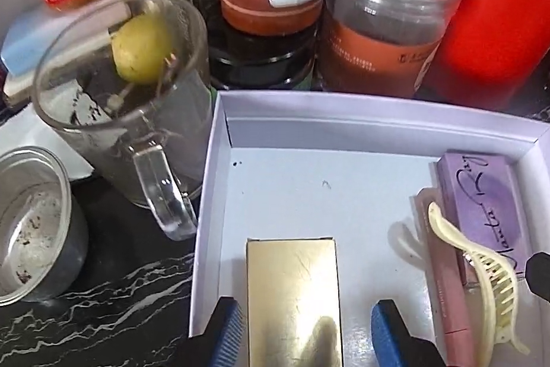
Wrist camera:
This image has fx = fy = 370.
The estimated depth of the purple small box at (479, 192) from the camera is 22.1 cm.
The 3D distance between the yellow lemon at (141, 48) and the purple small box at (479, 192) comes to 24.8 cm.
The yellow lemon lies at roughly 21.4 cm from the camera.
